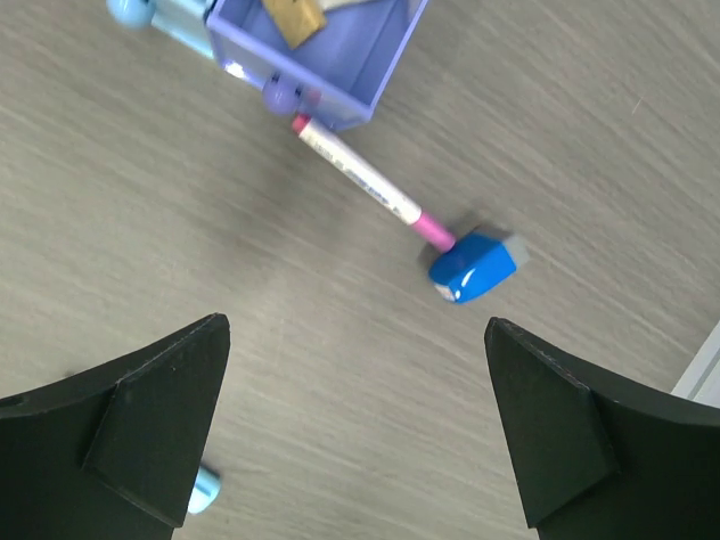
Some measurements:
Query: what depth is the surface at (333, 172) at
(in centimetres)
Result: Estimated at 26.8 centimetres.
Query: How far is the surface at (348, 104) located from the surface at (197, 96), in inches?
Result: Best guess: 4.1 inches.
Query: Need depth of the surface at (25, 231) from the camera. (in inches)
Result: 9.4 inches or so.
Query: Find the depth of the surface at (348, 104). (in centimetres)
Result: Maybe 18.8 centimetres.
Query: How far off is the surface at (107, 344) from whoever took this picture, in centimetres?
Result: I'd estimate 26.0 centimetres.
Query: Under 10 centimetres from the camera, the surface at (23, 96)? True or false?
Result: false
